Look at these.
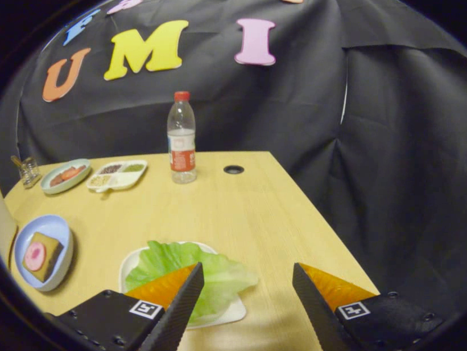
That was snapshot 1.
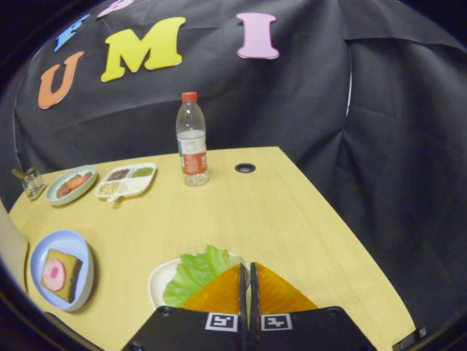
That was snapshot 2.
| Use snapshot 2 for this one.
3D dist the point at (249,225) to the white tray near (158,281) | 19 centimeters. |
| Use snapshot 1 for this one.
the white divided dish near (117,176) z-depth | 44 centimeters. |
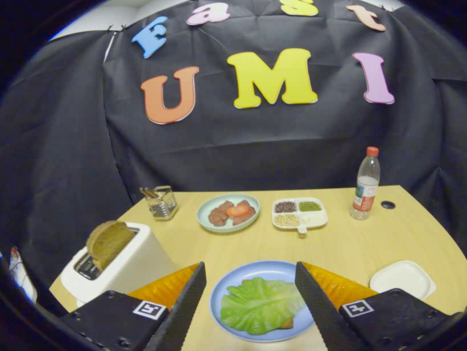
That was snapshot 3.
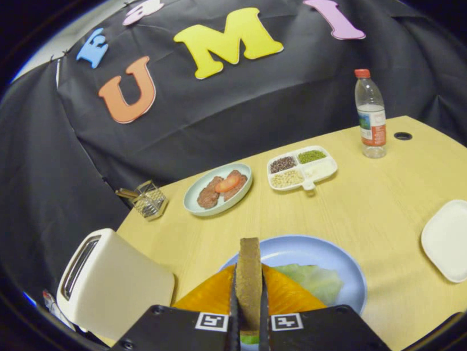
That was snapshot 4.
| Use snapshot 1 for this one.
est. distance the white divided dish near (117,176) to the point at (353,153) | 86 centimeters. |
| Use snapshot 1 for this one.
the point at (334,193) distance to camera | 78 centimeters. |
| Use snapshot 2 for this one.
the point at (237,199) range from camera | 39 centimeters. |
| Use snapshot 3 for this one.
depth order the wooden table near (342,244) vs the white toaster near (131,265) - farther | The wooden table. |
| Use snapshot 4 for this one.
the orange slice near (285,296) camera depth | 8 centimeters. |
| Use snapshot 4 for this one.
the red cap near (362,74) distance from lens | 24 centimeters. |
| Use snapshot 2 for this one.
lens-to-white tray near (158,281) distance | 20 centimeters. |
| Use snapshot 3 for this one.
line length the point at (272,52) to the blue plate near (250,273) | 91 centimeters. |
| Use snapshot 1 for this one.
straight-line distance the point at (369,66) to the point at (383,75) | 9 centimeters. |
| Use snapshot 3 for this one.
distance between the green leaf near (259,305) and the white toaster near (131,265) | 22 centimeters. |
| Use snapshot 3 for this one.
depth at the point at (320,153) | 74 centimeters. |
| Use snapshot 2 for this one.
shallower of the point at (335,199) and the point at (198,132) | The point at (198,132). |
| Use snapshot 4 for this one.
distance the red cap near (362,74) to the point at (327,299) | 44 centimeters. |
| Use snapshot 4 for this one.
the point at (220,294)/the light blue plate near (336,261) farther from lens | The light blue plate near (336,261). |
